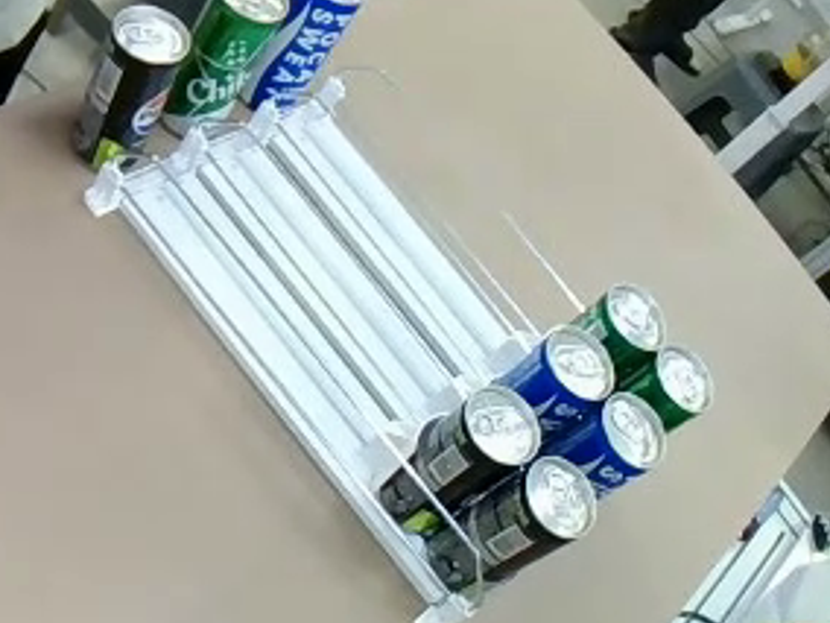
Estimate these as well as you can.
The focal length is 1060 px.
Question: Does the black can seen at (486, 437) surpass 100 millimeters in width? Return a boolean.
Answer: False

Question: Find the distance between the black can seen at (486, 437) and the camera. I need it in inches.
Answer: Approximately 24 inches.

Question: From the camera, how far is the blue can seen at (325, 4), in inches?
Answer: Roughly 28 inches from the viewpoint.

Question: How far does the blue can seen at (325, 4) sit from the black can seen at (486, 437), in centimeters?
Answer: Best guess: 35 centimeters.

